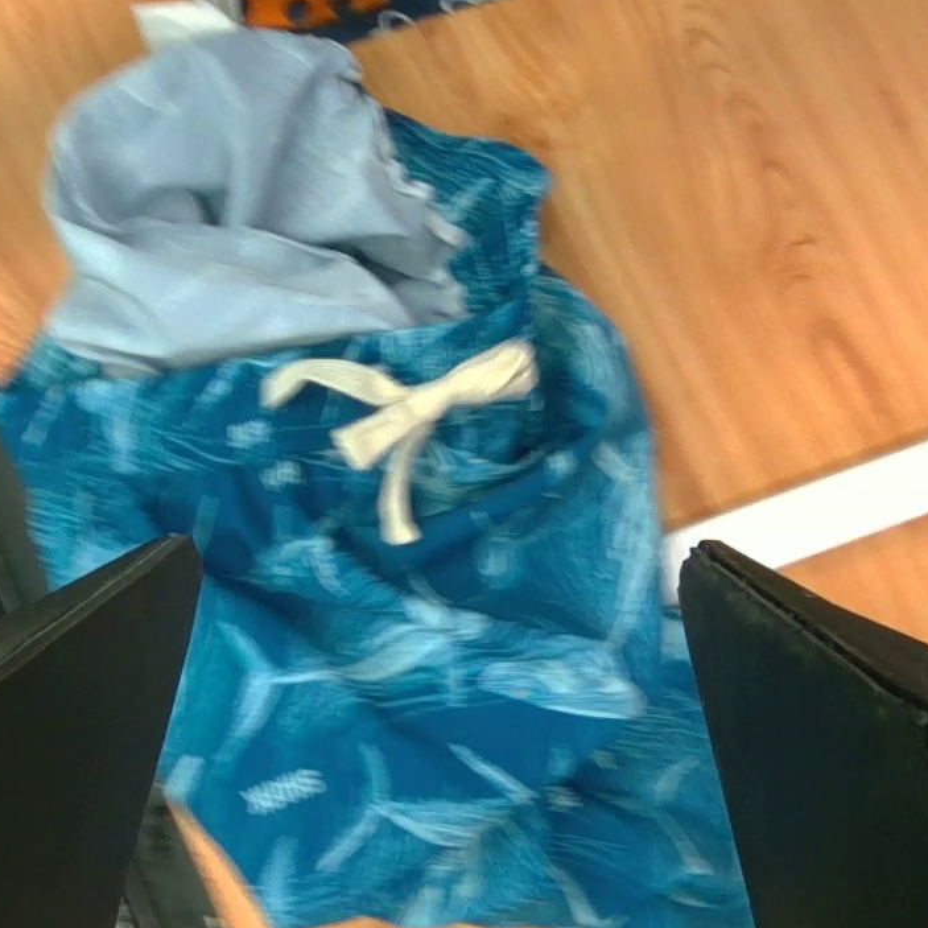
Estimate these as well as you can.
Quick one: the white drawstring relative to the gripper fingertips, in inches, axes x right, y down, z forward? (-0.4, -1.3, 5.9)
